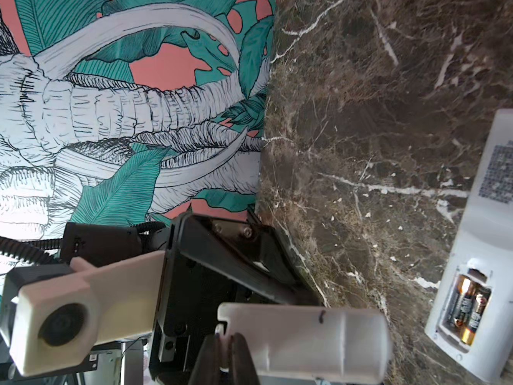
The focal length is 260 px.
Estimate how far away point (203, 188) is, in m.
0.725
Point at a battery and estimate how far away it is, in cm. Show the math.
Location: (482, 294)
Edge pixels: (464, 342), (485, 288)
Size in the image = √((485 - 464)² + (342 - 288)²) = 58 px
True size ≈ 4.4 cm
Distance = focal length · true size / size in the image = 260 · 4.4 / 58 = 19.7 cm
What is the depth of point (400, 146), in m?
0.272
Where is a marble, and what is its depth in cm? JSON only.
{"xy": [411, 46], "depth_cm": 25.7}
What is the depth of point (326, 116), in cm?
39.3
